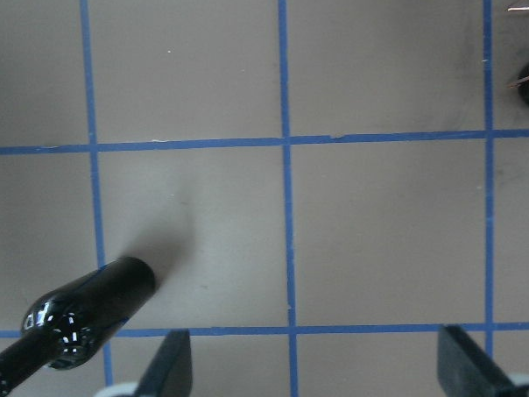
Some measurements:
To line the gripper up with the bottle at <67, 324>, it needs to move 19.5 cm left.
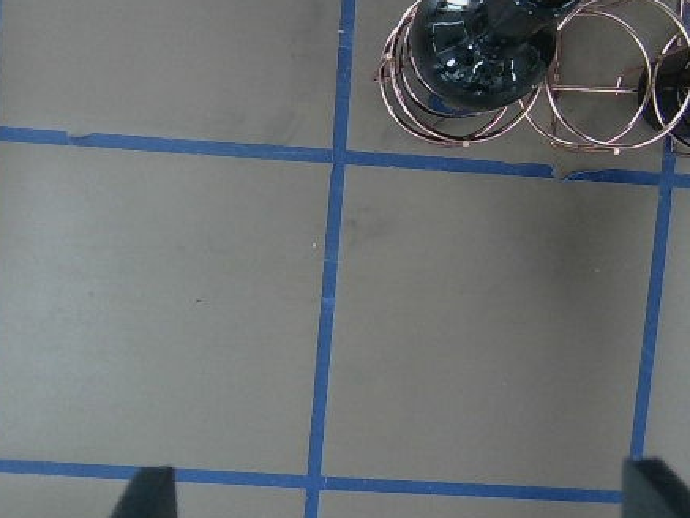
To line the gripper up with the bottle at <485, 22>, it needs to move 5.2 cm right.
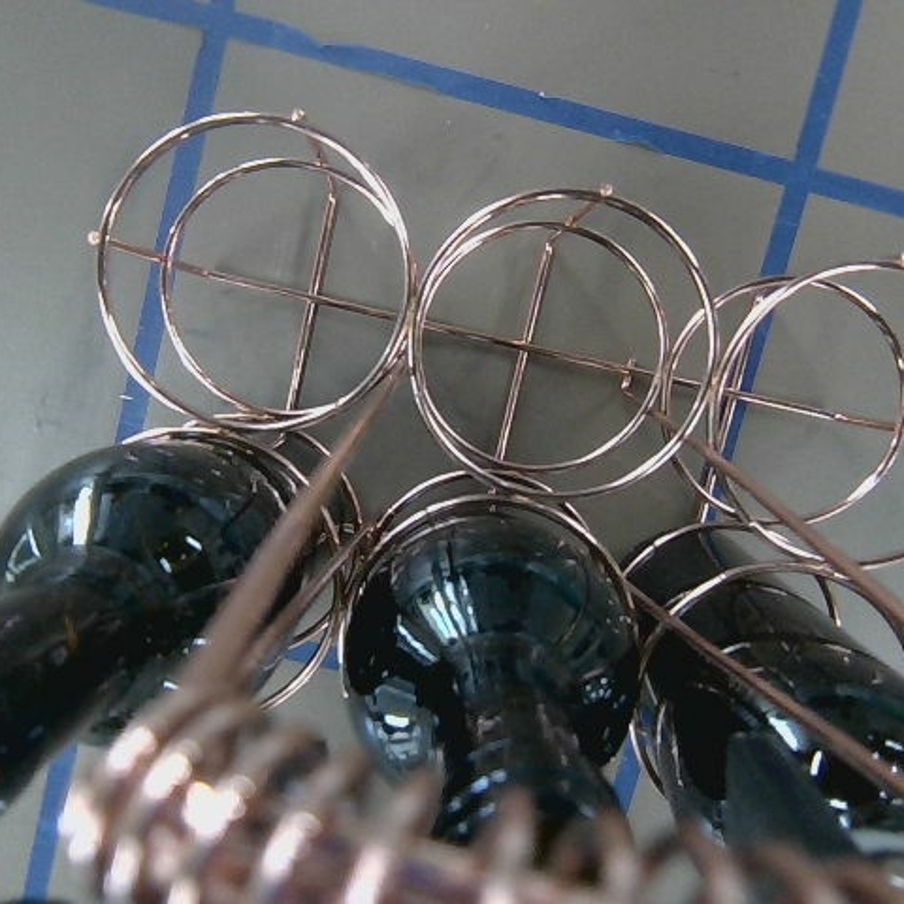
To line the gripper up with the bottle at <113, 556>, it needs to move 8.1 cm left.
